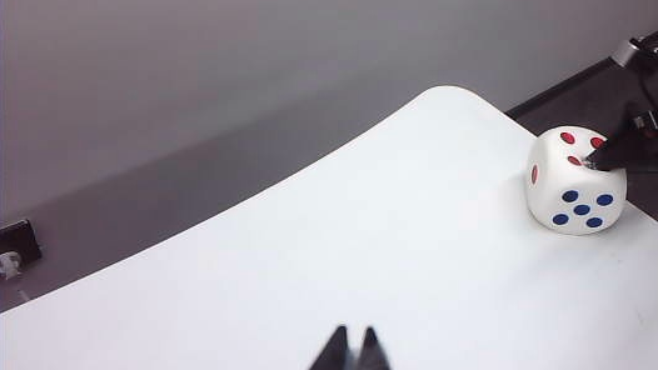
Is the die more than 20 centimetres in width?
[A] Yes [B] No
Answer:
[B] No
Estimate depth: the die.
[A] 29.1 centimetres [B] 198.2 centimetres [C] 104.5 centimetres [D] 55.1 centimetres
Answer:
[D] 55.1 centimetres
